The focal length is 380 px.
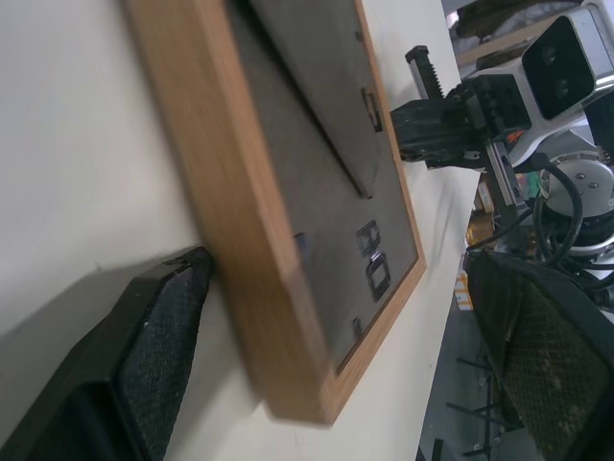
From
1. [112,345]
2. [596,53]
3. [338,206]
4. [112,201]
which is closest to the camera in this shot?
[112,345]

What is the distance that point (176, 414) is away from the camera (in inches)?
3.03

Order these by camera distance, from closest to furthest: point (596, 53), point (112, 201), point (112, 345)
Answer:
point (112, 345) → point (112, 201) → point (596, 53)

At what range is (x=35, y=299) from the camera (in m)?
0.072

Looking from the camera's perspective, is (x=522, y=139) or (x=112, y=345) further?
(x=522, y=139)

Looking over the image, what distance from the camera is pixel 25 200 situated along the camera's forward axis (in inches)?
2.83

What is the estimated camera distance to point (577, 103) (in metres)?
0.200

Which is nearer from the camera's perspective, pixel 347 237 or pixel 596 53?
pixel 347 237

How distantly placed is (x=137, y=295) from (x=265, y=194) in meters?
0.037

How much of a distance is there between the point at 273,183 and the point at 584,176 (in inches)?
12.01

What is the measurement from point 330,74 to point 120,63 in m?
0.070

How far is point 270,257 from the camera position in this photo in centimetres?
9.2

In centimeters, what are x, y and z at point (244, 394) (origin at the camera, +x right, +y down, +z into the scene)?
(-1.8, 4.7, 10.9)

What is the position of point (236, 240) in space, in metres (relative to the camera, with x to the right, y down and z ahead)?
(-0.018, 0.002, 0.095)

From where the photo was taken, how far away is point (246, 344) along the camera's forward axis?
105mm

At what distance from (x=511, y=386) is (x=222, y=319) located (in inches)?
2.85

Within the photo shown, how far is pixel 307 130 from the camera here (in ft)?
0.373

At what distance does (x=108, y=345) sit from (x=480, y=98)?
9.57 inches

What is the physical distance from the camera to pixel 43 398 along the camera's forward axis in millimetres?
56

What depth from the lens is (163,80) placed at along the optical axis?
0.092m

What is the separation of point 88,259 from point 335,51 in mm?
111

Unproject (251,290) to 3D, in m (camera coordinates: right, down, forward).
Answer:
(-0.014, 0.015, 0.097)

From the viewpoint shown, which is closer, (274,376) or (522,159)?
(274,376)
